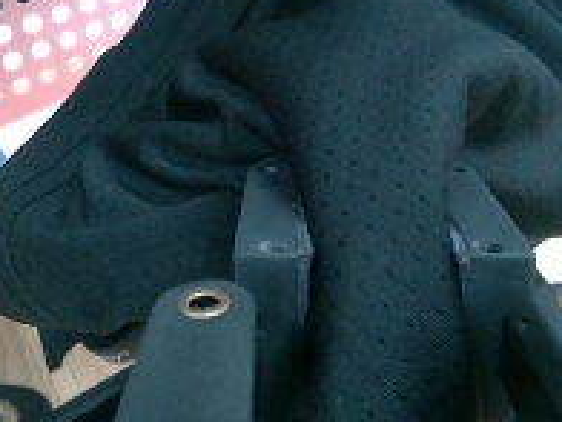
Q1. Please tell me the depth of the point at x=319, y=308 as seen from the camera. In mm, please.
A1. 77mm

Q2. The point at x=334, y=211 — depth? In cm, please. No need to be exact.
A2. 8cm

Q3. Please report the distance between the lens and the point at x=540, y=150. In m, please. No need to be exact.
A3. 0.11m

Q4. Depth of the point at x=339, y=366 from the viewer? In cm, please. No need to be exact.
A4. 7cm

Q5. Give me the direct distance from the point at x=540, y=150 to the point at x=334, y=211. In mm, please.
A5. 47mm

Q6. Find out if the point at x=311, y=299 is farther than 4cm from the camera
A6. yes

